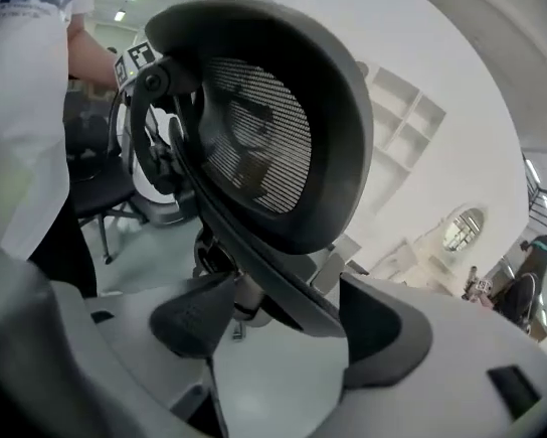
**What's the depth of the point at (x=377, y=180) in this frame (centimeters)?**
118.5cm from the camera.

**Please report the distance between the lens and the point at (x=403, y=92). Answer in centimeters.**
I'd estimate 77.6cm.

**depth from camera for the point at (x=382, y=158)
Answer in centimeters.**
109.2cm.

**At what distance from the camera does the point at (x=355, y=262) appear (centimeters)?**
The point at (x=355, y=262) sits about 166.0cm away.

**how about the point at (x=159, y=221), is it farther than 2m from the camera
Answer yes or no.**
No.

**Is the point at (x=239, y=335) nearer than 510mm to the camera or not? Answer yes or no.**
No.

